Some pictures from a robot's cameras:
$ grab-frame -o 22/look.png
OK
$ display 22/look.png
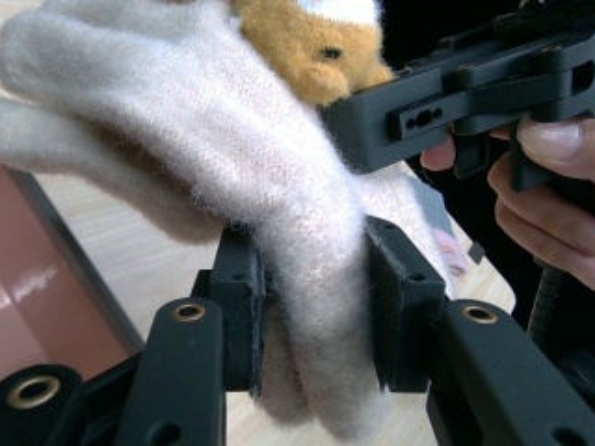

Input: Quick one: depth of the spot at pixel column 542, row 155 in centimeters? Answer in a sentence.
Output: That's 13.4 centimeters.
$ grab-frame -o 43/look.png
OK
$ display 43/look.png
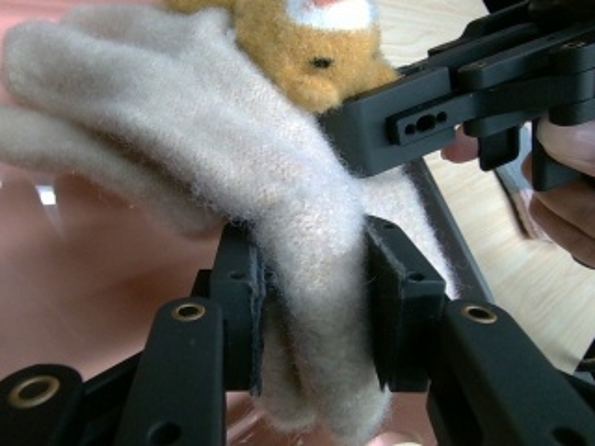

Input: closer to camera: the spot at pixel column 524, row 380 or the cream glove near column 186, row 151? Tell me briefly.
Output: The spot at pixel column 524, row 380, I think.
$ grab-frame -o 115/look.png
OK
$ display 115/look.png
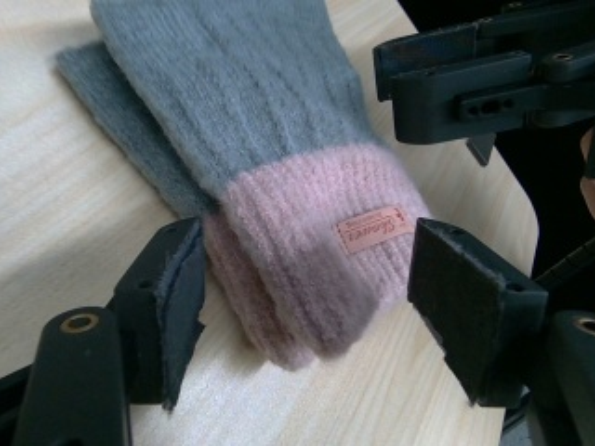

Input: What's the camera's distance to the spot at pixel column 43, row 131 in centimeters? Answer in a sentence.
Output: The camera is 10.8 centimeters from the spot at pixel column 43, row 131.
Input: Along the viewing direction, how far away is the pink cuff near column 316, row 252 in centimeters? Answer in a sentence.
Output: The camera is 12.2 centimeters from the pink cuff near column 316, row 252.
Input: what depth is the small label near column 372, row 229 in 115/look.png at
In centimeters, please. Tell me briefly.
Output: Close to 13.5 centimeters.
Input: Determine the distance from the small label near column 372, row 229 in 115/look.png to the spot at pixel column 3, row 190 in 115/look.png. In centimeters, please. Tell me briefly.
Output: About 10.7 centimeters, straight-line.
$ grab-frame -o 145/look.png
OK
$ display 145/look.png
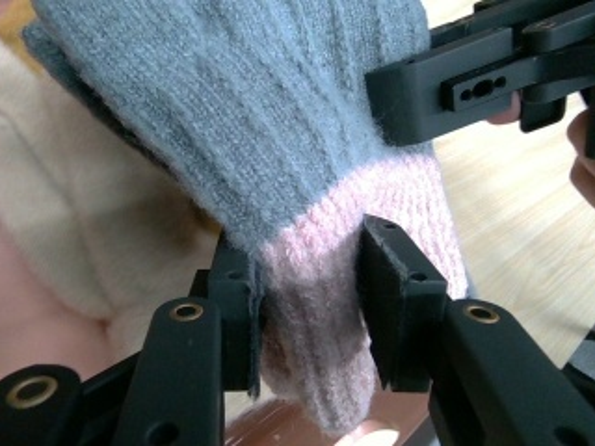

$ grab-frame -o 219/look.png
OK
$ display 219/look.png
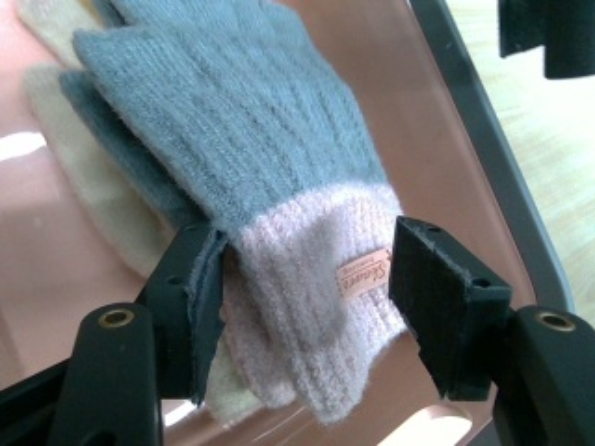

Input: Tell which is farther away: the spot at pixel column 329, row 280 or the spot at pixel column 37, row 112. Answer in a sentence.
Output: My answer is the spot at pixel column 37, row 112.
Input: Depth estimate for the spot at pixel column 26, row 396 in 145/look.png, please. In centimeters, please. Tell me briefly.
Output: Estimated at 5.1 centimeters.
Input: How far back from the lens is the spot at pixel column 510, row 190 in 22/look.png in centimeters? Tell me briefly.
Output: Looks like 16.8 centimeters.
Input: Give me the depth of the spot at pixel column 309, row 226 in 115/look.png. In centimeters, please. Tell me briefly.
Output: Estimated at 12.4 centimeters.
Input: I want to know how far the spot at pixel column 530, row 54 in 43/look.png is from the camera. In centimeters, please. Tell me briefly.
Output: About 11.3 centimeters.
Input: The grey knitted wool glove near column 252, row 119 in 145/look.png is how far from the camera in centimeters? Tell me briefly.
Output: 8.9 centimeters from the camera.
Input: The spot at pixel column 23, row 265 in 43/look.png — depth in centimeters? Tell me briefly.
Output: Approximately 15.3 centimeters.
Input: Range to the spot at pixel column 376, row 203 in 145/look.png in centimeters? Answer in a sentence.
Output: The depth is 11.3 centimeters.
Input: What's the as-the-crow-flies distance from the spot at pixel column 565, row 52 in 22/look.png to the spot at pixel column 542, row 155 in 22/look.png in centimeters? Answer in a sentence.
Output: It's about 3.4 centimeters.
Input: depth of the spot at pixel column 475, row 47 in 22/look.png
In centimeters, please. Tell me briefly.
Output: Around 15.5 centimeters.
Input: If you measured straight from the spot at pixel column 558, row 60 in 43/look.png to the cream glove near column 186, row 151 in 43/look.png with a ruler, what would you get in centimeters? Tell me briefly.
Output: ~9.7 centimeters
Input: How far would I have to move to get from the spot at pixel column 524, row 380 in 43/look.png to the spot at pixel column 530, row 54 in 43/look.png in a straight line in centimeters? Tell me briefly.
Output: Roughly 9.6 centimeters in a straight line.
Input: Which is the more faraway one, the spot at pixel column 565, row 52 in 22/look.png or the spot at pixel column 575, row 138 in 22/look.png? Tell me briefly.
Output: The spot at pixel column 575, row 138 in 22/look.png, by depth.
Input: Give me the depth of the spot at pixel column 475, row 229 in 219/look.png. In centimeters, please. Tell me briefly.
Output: About 17.9 centimeters from the camera.
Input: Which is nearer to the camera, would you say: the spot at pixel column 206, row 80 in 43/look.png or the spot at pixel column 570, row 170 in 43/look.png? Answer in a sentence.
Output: The closer one is the spot at pixel column 206, row 80 in 43/look.png.
